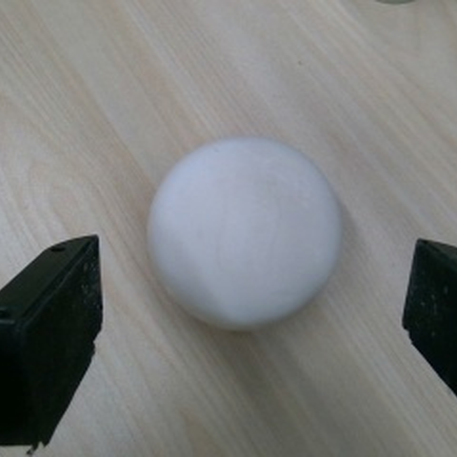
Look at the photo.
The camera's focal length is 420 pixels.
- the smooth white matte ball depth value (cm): 13
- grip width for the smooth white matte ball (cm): 6
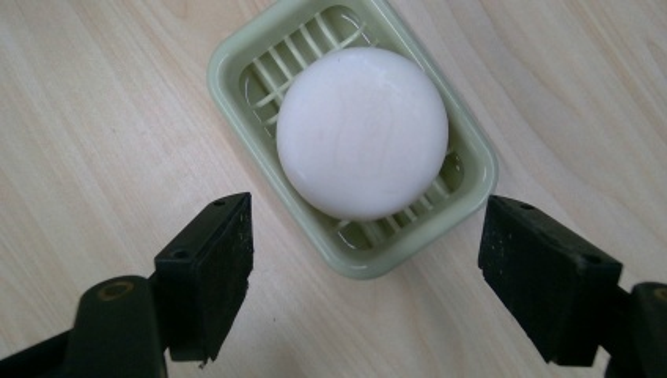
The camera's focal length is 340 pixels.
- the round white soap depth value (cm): 12
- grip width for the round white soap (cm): 6
